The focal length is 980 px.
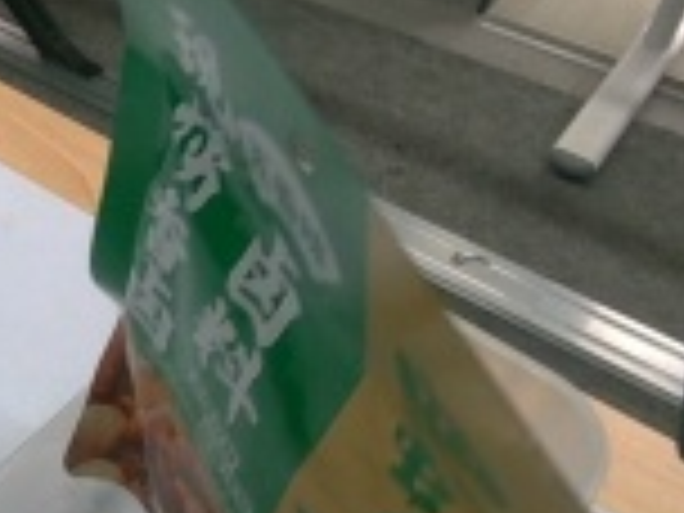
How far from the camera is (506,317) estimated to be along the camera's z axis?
1313mm

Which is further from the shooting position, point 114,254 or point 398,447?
point 114,254

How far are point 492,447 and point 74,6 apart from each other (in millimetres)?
1661

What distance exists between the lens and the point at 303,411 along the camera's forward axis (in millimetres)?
196

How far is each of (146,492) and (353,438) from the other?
173 millimetres

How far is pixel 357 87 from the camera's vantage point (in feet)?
5.222

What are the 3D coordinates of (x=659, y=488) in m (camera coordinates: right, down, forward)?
(0.114, 0.086, 0.399)

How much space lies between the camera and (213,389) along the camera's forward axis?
0.734 feet

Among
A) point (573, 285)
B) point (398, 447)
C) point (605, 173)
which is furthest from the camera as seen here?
point (605, 173)

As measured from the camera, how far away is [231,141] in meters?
0.196

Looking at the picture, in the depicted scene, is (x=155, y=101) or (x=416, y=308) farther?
(x=155, y=101)

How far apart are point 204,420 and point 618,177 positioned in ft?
4.475

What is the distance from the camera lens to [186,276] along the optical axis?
22.6cm

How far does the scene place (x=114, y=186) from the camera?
0.812 feet

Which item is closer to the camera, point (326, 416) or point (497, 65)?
point (326, 416)

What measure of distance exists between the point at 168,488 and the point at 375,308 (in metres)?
0.145

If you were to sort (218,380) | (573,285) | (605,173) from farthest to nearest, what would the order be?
(605,173) → (573,285) → (218,380)

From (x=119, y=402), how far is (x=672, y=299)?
116.2 centimetres

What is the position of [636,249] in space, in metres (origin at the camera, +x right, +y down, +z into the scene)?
(0.385, -0.011, 1.429)

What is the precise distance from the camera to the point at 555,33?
1757mm

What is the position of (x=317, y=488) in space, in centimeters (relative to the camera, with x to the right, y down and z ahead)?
(-0.6, 4.5, 19.6)

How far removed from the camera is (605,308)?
1.341 m

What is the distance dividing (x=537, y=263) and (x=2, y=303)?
105.9cm
